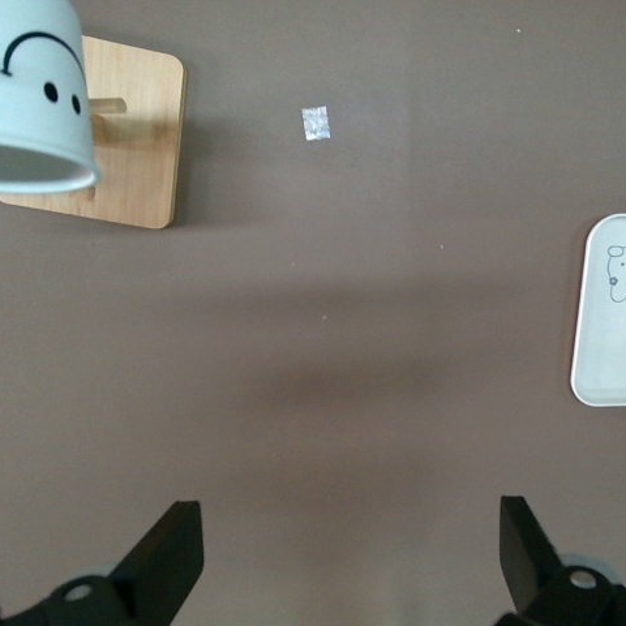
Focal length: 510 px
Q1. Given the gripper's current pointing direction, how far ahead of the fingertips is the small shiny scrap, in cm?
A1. Approximately 34.5 cm

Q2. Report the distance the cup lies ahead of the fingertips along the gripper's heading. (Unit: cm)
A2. Approximately 6.5 cm

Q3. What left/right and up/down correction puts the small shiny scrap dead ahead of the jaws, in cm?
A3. 5.8 cm left / 22.1 cm up

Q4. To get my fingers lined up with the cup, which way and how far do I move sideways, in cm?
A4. 14.6 cm left

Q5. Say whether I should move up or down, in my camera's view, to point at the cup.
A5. Up

